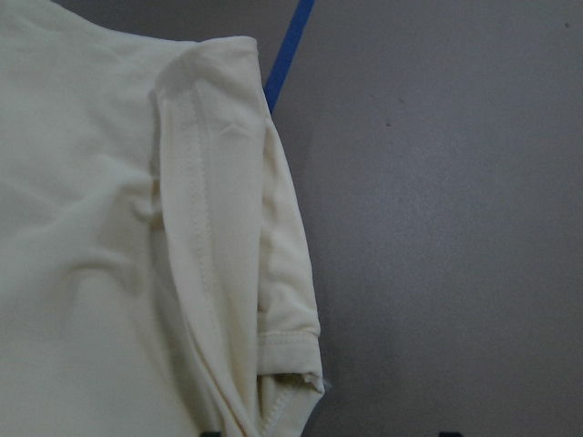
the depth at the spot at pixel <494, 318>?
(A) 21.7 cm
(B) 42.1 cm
(A)
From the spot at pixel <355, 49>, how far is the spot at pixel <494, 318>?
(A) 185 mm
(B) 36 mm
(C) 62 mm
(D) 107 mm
(A)
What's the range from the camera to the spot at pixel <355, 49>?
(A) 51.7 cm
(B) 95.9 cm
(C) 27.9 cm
(C)
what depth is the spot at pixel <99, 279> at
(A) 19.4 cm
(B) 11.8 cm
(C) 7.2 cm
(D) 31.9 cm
(A)
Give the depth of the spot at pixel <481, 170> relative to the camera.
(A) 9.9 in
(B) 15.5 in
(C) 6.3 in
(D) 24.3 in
(A)
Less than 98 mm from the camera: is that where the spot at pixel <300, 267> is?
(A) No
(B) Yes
(A)
